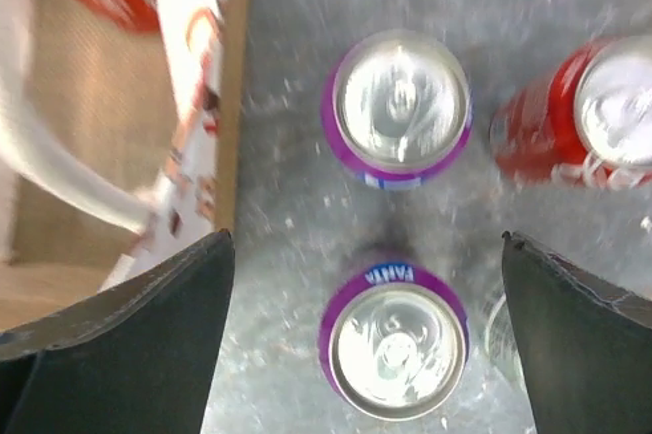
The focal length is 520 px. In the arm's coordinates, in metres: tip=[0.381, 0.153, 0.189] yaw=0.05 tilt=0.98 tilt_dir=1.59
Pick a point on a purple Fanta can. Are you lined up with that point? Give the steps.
Purple Fanta can: pixel (395, 109)
Going straight down, the gripper lands at: (359, 245)
Error right in the picture: about 0.013 m
Error up in the picture: about 0.054 m
Picture right, in the arm's axes = (cos(yaw), sin(yaw)) = (cos(0.05), sin(0.05)) = (0.999, 0.050)
Picture up, in the arm's axes = (-sin(yaw), cos(yaw)) = (-0.050, 0.999)
Move = error right * picture right + error up * picture up = 0.013 * (0.999, 0.050) + 0.054 * (-0.050, 0.999) = (0.010, 0.055) m
Target = tip + move = (0.381, 0.153) + (0.010, 0.055) = (0.391, 0.208) m
Length of the move = sqrt(0.010^2 + 0.055^2) = 0.056 m
Lined up (within 0.02 m)? 0.056 >= 0.02, so no
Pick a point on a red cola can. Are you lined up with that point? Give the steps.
Red cola can: pixel (616, 116)
Going straight down, the gripper lands at: (359, 245)
Error right in the picture: about 0.104 m
Error up in the picture: about 0.053 m
Picture right, in the arm's axes = (cos(yaw), sin(yaw)) = (cos(0.05), sin(0.05)) = (0.999, 0.050)
Picture up, in the arm's axes = (-sin(yaw), cos(yaw)) = (-0.050, 0.999)
Move = error right * picture right + error up * picture up = 0.104 * (0.999, 0.050) + 0.053 * (-0.050, 0.999) = (0.101, 0.058) m
Target = tip + move = (0.381, 0.153) + (0.101, 0.058) = (0.482, 0.211) m
Length of the move = sqrt(0.101^2 + 0.058^2) = 0.116 m
Lined up (within 0.02 m)? 0.116 >= 0.02, so no
